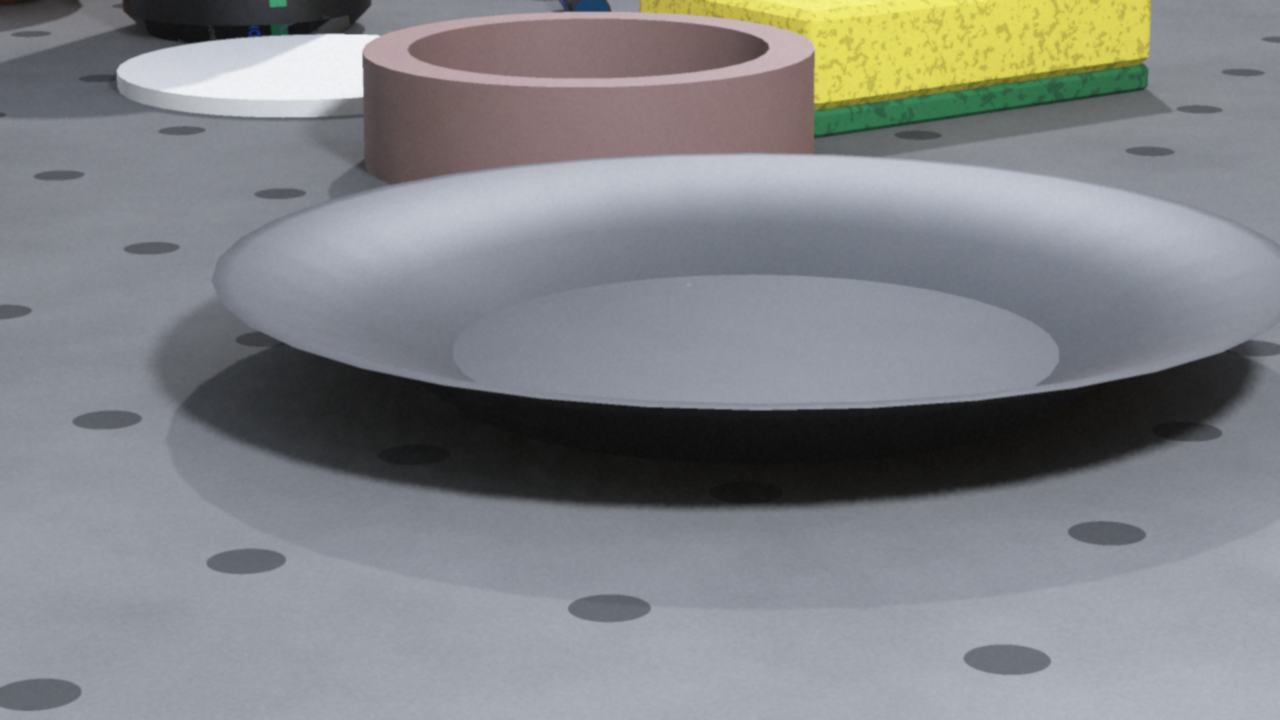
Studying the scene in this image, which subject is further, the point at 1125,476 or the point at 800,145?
the point at 800,145

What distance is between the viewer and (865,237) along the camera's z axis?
558 mm

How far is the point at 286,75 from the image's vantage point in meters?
0.75

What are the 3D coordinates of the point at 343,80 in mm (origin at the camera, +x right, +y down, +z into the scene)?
(-69, -65, 740)

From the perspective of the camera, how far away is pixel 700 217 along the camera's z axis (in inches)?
22.25

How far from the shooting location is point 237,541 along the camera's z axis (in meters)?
0.42

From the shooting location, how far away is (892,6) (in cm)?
69.6

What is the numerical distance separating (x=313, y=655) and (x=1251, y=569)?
123mm

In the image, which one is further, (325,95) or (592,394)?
(325,95)

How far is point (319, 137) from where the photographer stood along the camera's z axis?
69.5 centimetres

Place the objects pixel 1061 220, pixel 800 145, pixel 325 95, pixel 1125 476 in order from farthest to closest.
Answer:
1. pixel 325 95
2. pixel 800 145
3. pixel 1061 220
4. pixel 1125 476

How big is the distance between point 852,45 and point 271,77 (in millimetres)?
144

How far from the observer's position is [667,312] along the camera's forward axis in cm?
52.7

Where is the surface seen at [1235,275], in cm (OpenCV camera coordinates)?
(9.4, -1.3, 50.2)

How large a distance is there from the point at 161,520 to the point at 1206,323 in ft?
0.53

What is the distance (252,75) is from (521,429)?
0.983ft

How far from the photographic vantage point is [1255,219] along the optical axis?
61.2cm
